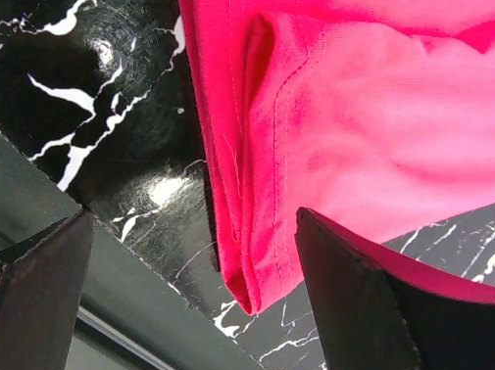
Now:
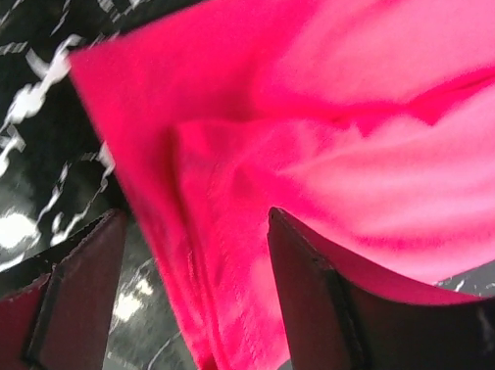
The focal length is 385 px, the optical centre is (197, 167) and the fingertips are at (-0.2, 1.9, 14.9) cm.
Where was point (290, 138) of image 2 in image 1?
[365, 47]
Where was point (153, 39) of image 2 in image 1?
out of view
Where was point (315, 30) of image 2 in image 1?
out of view
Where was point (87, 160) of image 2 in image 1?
[162, 31]
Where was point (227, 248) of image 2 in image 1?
[278, 154]
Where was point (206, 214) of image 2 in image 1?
[269, 118]
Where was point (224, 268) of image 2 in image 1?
[271, 175]
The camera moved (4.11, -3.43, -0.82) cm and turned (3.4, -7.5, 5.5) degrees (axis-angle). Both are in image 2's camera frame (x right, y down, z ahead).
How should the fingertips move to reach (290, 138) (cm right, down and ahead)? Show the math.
Same point in image 1: (365, 47)
Lens distortion: small
Without the rotation = (365, 47) rotated by (-3.4, 7.5, -5.5) degrees = (413, 46)
Parallax in x = 413 - 290 = 123 px
Pixels from centre = 413 - 197 = 216 px
Depth = (focal length * move right - pixels from centre * move ahead) / parallax = (385 * 4.11 - 216 * (-0.82)) / 123 = (1582.35 - (-177.12)) / 123 = 1759.47 / 123 = 14.3 cm
Right of the camera = (x - centre x) * depth / focal length = (290 - 197) * 14.3 / 385 = 3.5 cm
Down from the camera = (y - centre y) * depth / focal length = (138 - 167) * 14.3 / 385 = -1.1 cm
Offset = (right, down, depth) - fingertips = (3.5, -1.1, 14.3) - (-0.2, 1.9, 14.9) = (3.7, -3.0, -0.6) cm
Between the fingers? no
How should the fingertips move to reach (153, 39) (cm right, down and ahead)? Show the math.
Same point in image 1: out of view, so can't triangulate
Depth by eye ~ 13.0 cm
Right of the camera = (x - centre x) * depth / focal length = (153 - 197) * 13.0 / 385 = -1.5 cm
Down from the camera = (y - centre y) * depth / focal length = (39 - 167) * 13.0 / 385 = -4.3 cm
Offset = (right, down, depth) - fingertips = (-1.5, -4.3, 13.0) - (-0.2, 1.9, 14.9) = (-1.3, -6.2, -1.9) cm
Between the fingers? no
